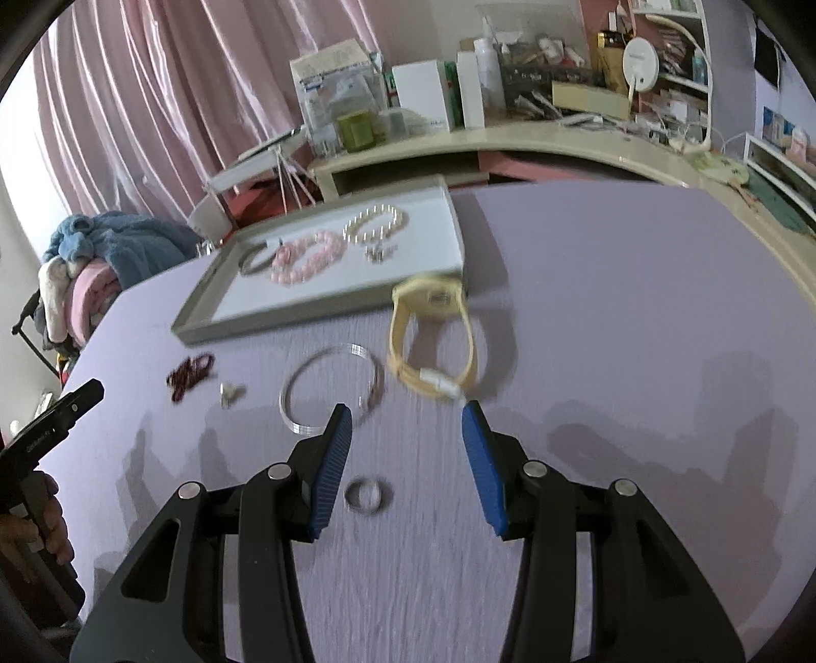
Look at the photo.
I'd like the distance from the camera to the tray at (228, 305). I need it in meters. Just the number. 0.306
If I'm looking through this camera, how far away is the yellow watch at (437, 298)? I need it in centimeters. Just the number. 19.9
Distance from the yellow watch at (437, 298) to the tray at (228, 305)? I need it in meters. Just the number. 0.242
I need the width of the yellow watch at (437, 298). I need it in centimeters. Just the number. 5.6
